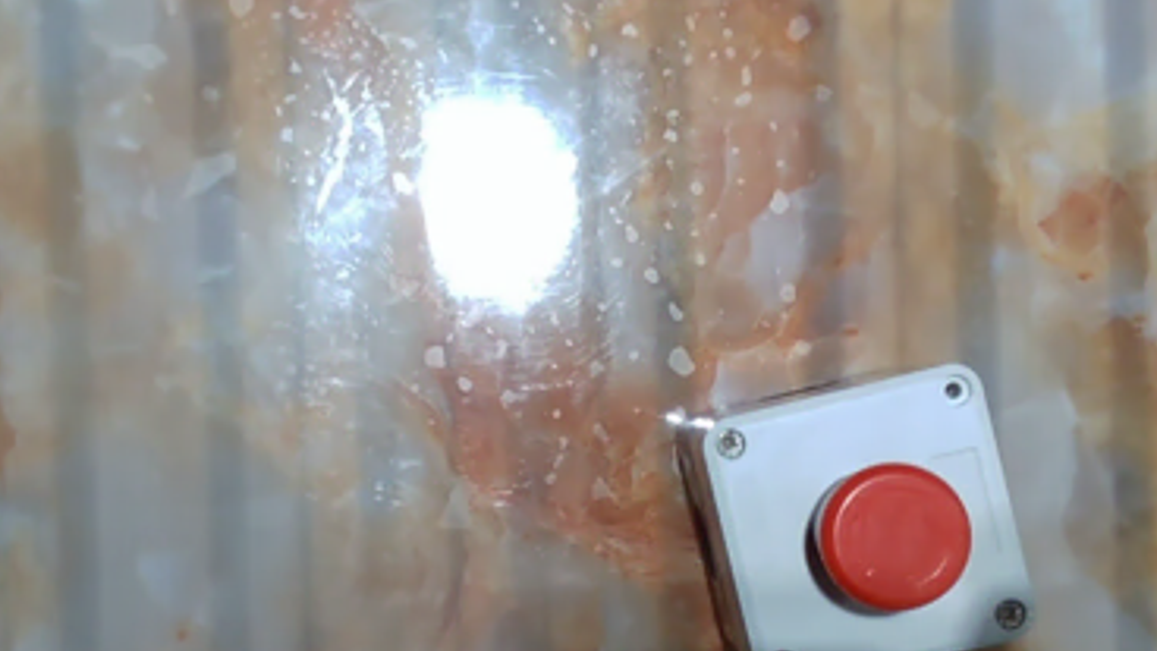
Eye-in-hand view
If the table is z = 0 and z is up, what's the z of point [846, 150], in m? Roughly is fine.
0.00 m.
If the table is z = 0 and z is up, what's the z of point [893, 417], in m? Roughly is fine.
0.07 m.
